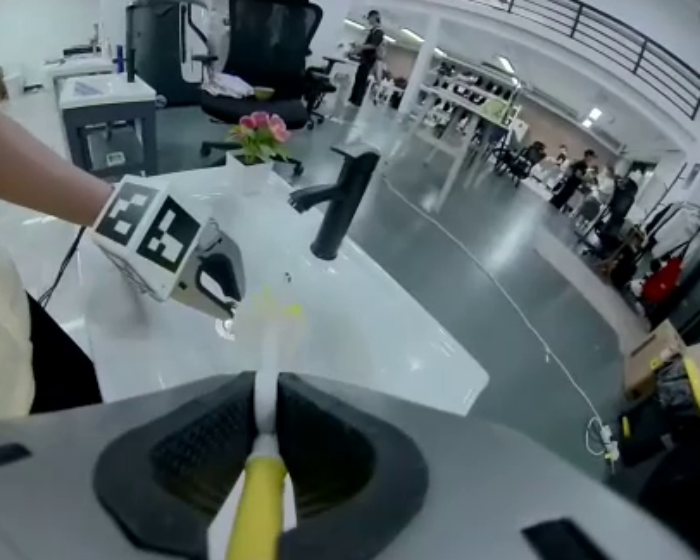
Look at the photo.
### dist the spot at pixel (409, 271) to the spot at pixel (75, 90) in inches?
Somewhere around 77.4 in.

### Estimate, in the real 3D scene, the distance from the spot at pixel (154, 64) to the spot at pixel (112, 176). [inches]
Estimated: 67.8 in.

### From this vantage point, how far off is the spot at pixel (406, 417) in inches?
3.1 in or so.

